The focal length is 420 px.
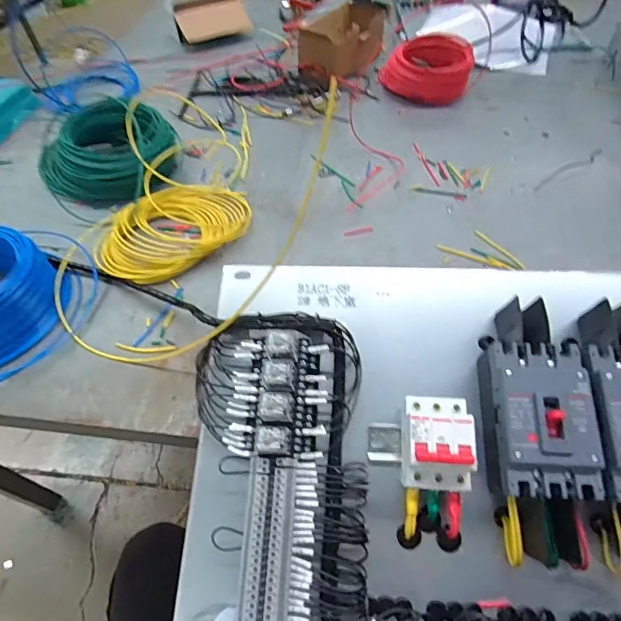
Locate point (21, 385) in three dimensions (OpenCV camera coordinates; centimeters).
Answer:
(-33.5, 8.7, 48.7)

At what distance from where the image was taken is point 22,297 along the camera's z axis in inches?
20.92

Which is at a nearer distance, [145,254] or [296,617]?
[296,617]

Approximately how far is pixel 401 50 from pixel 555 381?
769 mm

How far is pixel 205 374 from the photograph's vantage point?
43.9cm

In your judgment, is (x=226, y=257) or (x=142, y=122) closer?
(x=226, y=257)

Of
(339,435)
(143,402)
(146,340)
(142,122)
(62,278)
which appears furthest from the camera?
(142,122)

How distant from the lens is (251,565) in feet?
1.140

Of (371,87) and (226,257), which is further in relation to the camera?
(371,87)

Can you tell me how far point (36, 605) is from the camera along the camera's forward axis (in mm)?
867

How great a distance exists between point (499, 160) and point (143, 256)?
2.018ft

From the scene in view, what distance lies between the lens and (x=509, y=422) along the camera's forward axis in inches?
14.22

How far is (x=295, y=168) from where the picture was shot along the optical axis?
73.5 cm

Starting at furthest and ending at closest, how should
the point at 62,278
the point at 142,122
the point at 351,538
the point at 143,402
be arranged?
the point at 142,122 > the point at 62,278 > the point at 143,402 > the point at 351,538

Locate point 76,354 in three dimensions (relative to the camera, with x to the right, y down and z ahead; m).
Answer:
(-0.284, 0.054, 0.510)

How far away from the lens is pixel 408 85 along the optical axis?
86.3cm

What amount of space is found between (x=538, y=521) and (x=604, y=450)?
0.079m

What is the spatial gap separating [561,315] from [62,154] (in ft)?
2.449

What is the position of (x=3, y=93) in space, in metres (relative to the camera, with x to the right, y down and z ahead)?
(-1.051, -0.743, 1.439)

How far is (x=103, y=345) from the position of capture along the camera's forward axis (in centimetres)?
51.6

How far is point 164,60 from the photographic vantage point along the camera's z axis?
100.8 cm

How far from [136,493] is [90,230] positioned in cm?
67.6

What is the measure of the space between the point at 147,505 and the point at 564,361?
940 mm
